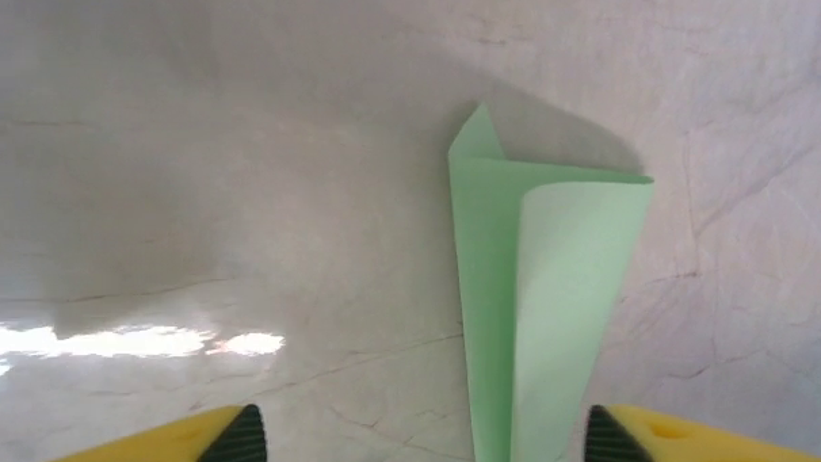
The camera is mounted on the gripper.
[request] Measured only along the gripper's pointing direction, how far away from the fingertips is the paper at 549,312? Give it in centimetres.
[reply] ~7.0 centimetres.
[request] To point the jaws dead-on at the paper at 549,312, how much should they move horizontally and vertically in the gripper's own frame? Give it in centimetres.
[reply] 4.0 centimetres right; 2.3 centimetres down.
